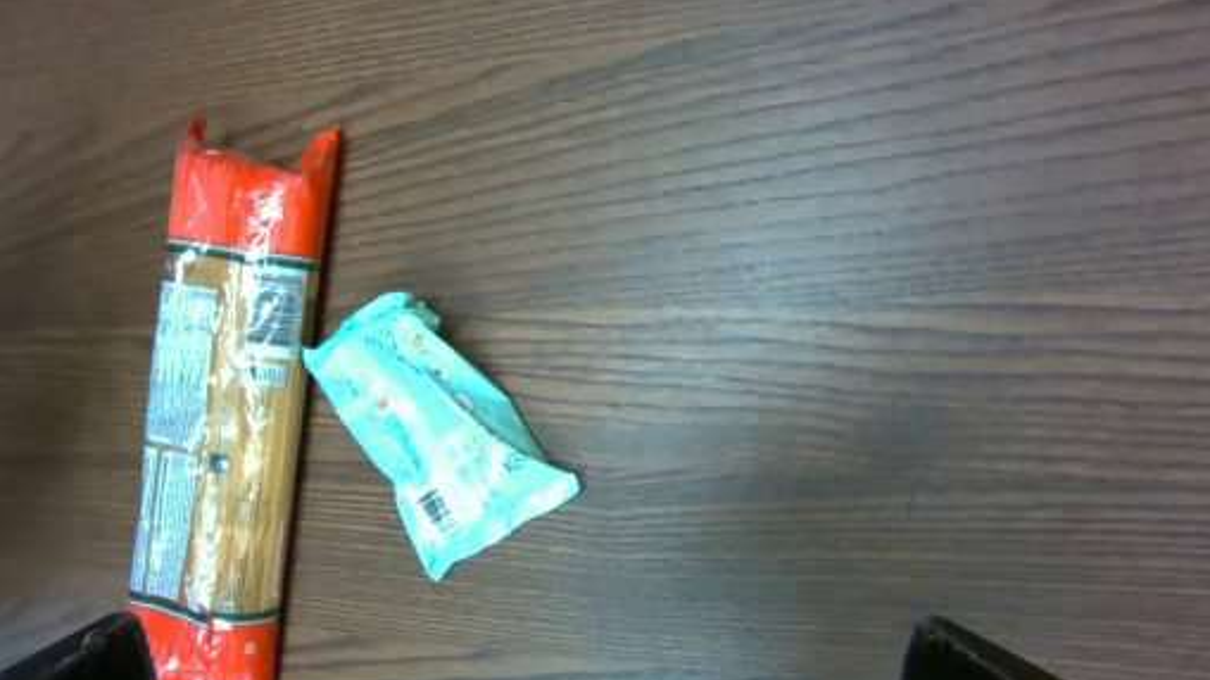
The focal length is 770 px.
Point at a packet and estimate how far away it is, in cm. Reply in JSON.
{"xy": [431, 422], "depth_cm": 35.6}
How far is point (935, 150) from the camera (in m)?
0.317
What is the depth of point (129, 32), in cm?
44.0
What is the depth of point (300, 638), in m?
0.410
